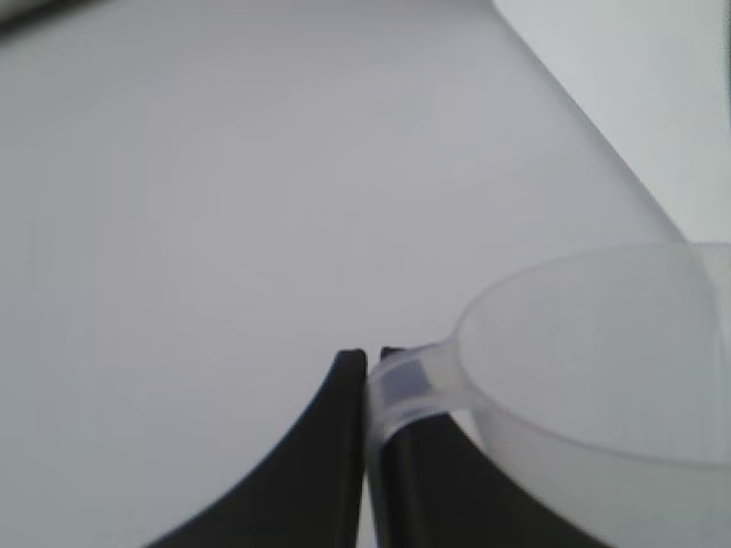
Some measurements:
[INFO] further back: pixel (66,29) or pixel (185,371): Pixel (66,29).
[INFO] pixel (77,102) camera range: 23.5 inches.
[INFO] pixel (97,107) to pixel (401,287) straight line: 14.2 inches.
